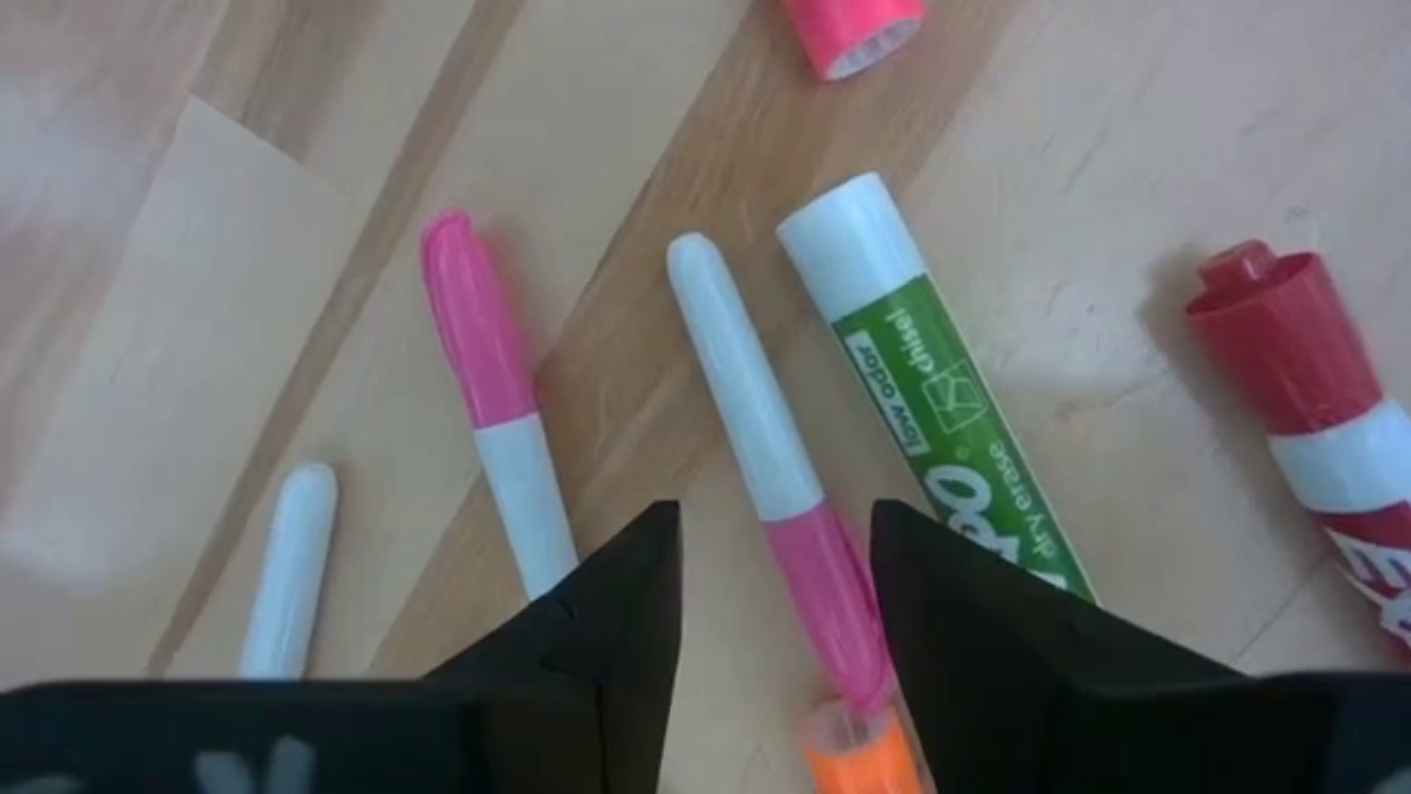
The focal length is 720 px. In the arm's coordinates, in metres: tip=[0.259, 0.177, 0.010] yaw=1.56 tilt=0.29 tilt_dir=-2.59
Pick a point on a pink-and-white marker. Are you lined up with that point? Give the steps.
Pink-and-white marker: at (761, 475)
Going straight down, the gripper lands at: (781, 503)
Error right in the picture ≈ -0.004 m
Error up in the picture ≈ 0.004 m
Picture right, in the arm's axes = (cos(yaw), sin(yaw)) = (cos(1.56), sin(1.56)) = (0.011, 1.000)
Picture up, in the arm's axes = (-sin(yaw), cos(yaw)) = (-1.000, 0.011)
Move = error right · picture right + error up · picture up = -0.004 · (0.011, 1.000) + 0.004 · (-1.000, 0.011) = (-0.004, -0.004) m
Goal = tip + move = (0.259, 0.177) + (-0.004, -0.004) = (0.255, 0.173) m
Length of the move = √((-0.004)² + (-0.004)²) = 0.006 m
Lined up (within 0.02 m)? 0.006 < 0.02, so yes
